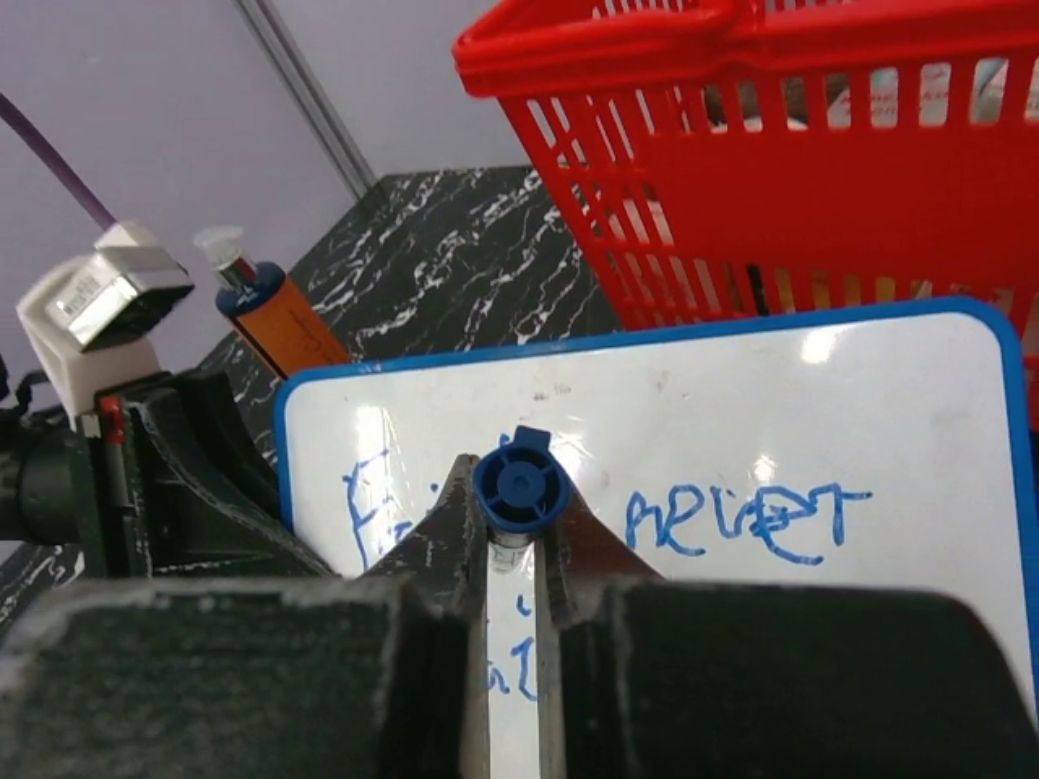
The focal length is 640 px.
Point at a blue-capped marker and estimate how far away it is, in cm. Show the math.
Pixel: (521, 482)
Edges: (481, 506), (569, 482)
Span in pixels = sqrt((569 - 481)^2 + (506 - 482)^2) = 91 px
Physical span: about 1.4 cm
Distance from the camera = focal length * physical span / span in pixels = 640 * 1.4 / 91 = 9.8 cm
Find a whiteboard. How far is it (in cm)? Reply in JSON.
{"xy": [856, 434], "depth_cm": 22.7}
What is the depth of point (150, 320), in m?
0.277
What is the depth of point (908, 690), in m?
0.036
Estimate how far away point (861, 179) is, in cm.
25.4
